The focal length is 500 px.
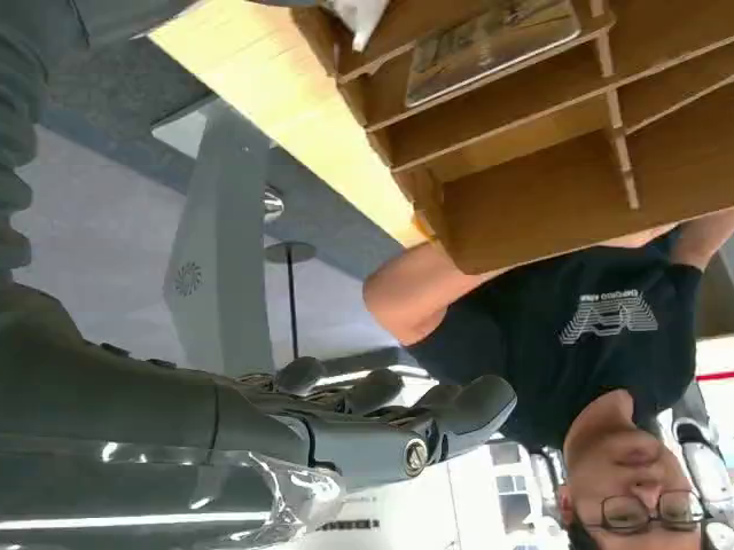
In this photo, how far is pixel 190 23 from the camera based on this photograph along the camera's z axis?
26.6 centimetres

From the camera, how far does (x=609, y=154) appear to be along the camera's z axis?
0.271 metres

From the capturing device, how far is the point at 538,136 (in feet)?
0.926

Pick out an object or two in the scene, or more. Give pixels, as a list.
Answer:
- card (487, 39)

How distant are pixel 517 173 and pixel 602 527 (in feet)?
1.896

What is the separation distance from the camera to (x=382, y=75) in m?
0.227

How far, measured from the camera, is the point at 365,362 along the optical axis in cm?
543.0

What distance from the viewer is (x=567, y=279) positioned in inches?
31.70

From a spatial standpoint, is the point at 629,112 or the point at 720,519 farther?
the point at 720,519

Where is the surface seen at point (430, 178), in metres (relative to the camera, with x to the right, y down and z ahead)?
(0.038, -0.058, 0.297)

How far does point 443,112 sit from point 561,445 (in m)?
0.733

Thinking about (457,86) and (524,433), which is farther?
(524,433)

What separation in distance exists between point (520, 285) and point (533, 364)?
12.8 centimetres

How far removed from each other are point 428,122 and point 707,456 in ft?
5.680

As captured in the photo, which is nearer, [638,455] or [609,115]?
[609,115]

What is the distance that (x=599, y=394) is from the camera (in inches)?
31.70

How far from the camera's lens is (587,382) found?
802mm

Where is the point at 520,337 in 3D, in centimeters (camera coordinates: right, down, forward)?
(24.3, 9.9, 78.9)
